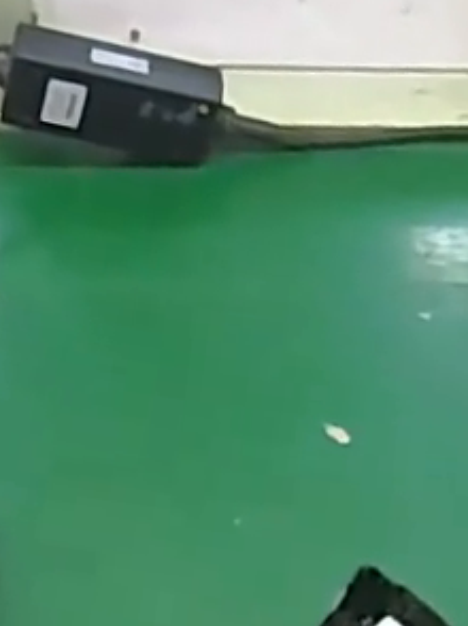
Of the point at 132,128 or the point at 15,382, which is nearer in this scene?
the point at 132,128

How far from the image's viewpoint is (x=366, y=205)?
73.3 cm

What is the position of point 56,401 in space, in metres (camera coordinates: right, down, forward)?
(-0.108, 0.053, 0.720)

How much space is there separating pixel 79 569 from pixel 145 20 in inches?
13.74

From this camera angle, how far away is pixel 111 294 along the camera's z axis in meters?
0.731

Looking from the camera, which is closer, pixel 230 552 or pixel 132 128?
pixel 132 128

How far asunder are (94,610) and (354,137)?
0.317m

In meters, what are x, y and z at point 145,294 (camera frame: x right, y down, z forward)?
(-0.055, -0.011, 0.735)

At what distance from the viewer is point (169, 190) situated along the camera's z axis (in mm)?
736

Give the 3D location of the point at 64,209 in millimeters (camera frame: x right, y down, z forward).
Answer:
(-104, -63, 725)

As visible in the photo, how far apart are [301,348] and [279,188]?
10.0 cm

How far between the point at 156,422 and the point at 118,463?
3.4 centimetres

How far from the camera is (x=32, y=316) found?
717mm

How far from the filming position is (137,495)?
0.722m

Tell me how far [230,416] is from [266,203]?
0.440ft

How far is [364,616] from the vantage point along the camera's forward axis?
468 mm

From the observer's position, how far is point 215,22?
0.769m

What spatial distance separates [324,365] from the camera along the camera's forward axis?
73.0cm

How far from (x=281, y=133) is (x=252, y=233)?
8.6 centimetres

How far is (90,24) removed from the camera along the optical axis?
30.02 inches

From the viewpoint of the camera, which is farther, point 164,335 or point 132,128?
point 164,335
